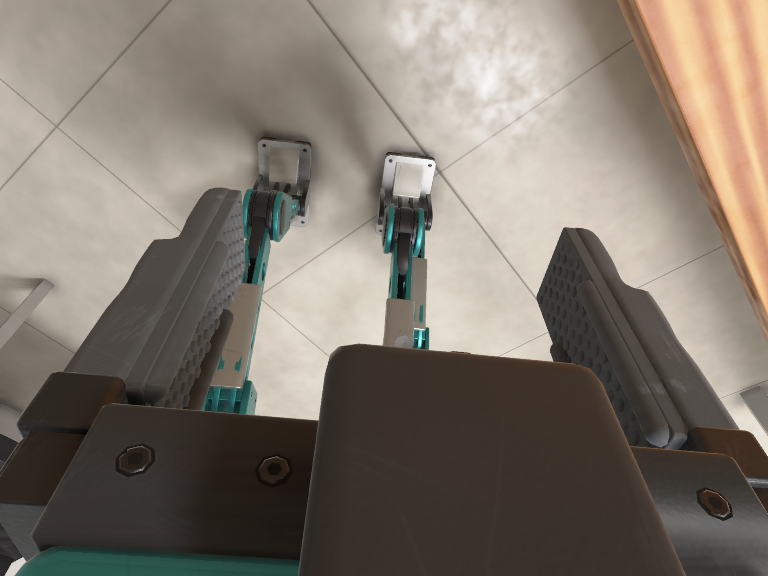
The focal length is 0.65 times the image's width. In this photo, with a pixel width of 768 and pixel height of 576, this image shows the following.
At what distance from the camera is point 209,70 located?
3.389 feet

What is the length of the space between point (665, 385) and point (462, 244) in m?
1.197

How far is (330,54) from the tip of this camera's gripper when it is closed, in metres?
0.974

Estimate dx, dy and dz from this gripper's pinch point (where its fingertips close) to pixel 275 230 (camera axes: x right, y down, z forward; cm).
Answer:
(-15.8, -6.9, 56.0)

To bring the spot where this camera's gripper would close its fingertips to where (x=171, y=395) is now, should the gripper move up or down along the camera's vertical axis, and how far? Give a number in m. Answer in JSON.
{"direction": "down", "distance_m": 0.034}

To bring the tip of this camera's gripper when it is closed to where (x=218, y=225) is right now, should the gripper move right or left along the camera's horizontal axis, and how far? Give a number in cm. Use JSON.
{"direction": "left", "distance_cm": 4.7}

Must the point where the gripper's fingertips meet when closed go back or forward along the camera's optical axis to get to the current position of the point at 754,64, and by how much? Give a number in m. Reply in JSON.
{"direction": "forward", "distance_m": 0.166}

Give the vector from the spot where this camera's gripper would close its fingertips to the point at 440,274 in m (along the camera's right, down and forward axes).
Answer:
(0.145, -0.023, 1.185)

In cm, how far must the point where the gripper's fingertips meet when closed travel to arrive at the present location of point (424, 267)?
89.2

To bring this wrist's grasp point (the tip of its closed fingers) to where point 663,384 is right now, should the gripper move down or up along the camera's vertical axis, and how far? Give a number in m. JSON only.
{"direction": "down", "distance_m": 0.032}

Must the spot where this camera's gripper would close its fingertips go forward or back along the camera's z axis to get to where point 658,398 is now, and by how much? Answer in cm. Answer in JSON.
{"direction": "back", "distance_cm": 5.8}

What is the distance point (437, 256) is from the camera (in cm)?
130.7

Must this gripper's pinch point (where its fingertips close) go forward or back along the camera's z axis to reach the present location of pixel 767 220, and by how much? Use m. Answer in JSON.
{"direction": "forward", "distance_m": 0.235}

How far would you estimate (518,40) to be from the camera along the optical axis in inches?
39.15

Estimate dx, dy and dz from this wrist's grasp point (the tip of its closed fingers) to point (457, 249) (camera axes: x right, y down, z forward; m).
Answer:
(0.182, -0.085, 1.136)

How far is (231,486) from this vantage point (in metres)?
0.064

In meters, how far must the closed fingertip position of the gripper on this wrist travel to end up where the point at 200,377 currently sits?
0.070

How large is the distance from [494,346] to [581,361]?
140.6 centimetres

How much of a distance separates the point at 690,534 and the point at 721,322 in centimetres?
165.0

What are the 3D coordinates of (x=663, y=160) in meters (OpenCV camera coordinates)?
(0.629, -0.287, 1.143)
